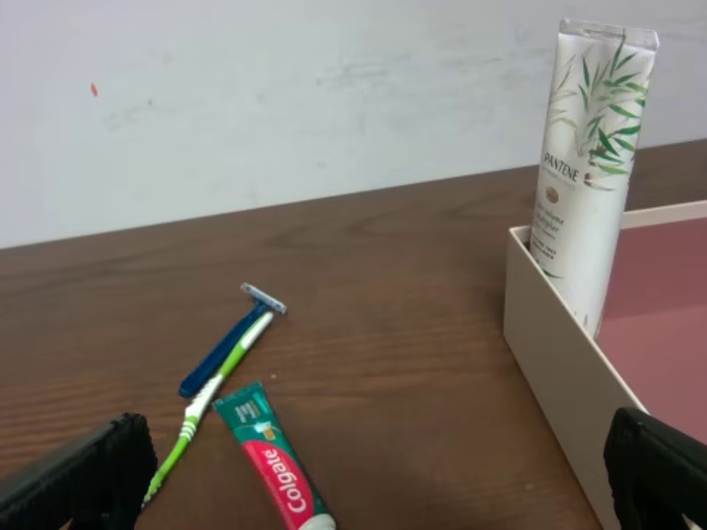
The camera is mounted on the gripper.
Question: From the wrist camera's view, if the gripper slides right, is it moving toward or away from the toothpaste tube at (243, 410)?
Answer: away from

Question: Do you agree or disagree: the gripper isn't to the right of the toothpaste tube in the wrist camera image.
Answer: disagree

